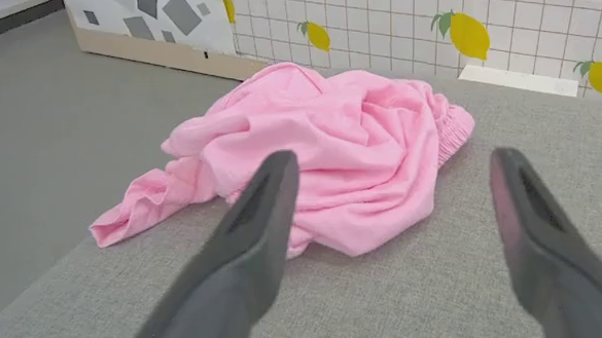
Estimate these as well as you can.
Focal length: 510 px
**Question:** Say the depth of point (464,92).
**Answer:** 457 mm.

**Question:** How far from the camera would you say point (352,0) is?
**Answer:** 1015 mm.

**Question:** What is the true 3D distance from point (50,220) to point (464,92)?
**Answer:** 825 mm.

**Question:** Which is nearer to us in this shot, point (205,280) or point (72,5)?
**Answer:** Point (205,280).

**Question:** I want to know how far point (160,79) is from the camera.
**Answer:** 1403 mm.

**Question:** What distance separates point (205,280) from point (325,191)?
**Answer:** 206 mm.

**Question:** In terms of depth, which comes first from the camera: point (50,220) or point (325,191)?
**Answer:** Point (325,191).

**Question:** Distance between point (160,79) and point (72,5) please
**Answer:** 323 mm.

